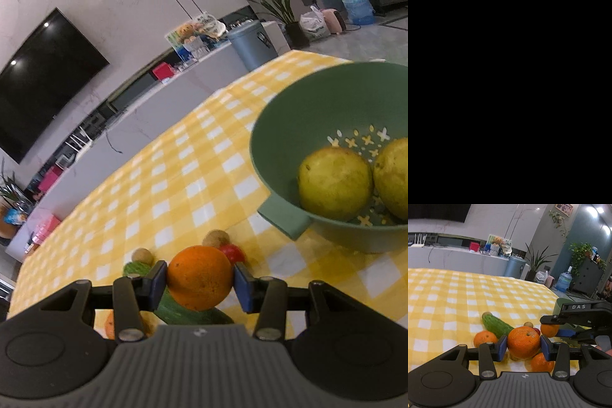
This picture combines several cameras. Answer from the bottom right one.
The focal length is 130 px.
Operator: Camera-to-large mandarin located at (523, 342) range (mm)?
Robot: 130 mm
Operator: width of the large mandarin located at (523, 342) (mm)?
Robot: 37 mm
